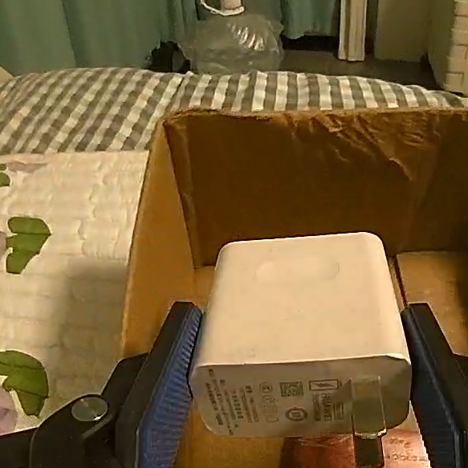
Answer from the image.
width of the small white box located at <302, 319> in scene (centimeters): 4
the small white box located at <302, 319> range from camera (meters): 0.11
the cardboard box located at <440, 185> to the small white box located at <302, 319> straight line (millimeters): 157
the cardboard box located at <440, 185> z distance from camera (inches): 10
